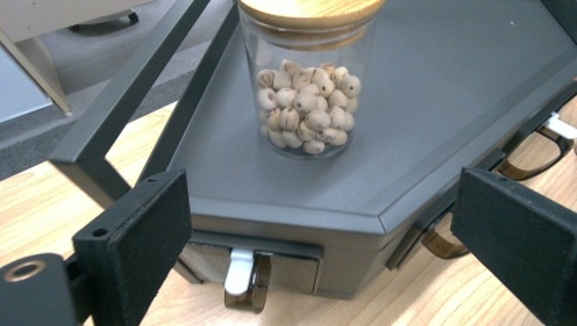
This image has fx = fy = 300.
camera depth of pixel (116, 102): 12.0 centimetres
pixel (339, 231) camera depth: 12.3 centimetres
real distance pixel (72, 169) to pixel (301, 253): 9.8 centimetres
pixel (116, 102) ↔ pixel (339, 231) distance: 10.6 centimetres
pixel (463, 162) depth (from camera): 14.4 centimetres
